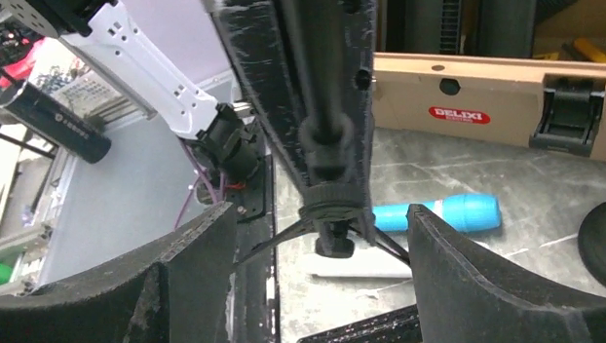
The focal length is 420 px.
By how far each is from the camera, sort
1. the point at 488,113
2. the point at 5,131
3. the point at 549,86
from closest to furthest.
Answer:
the point at 549,86 → the point at 488,113 → the point at 5,131

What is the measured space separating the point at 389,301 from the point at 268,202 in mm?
250

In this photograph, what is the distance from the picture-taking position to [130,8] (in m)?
0.795

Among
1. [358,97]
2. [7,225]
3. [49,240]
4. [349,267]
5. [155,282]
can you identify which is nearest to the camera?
[155,282]

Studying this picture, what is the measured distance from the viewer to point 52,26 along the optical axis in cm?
43.9

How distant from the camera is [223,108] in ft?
2.028

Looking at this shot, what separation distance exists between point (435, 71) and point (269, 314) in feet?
1.222

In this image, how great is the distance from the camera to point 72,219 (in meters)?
0.886

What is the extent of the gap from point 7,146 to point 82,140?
95.97 inches

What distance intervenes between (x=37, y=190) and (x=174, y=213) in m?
2.313

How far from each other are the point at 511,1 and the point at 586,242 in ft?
0.990

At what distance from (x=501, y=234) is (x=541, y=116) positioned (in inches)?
6.07

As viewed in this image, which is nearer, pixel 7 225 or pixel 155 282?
pixel 155 282

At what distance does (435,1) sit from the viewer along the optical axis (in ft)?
1.831

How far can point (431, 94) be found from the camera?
49.3 centimetres

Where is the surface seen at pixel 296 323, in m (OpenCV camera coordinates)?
(-0.007, 0.194, 0.546)

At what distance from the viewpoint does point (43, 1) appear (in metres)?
0.429

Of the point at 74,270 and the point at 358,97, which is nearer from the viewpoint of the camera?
the point at 358,97

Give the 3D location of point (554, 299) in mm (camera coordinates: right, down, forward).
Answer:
(38, 19, 61)

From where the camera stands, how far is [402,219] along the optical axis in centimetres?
51.6

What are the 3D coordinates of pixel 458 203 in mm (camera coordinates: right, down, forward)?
(182, 37, 482)

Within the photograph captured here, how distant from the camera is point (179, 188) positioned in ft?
2.569

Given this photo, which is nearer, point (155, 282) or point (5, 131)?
point (155, 282)
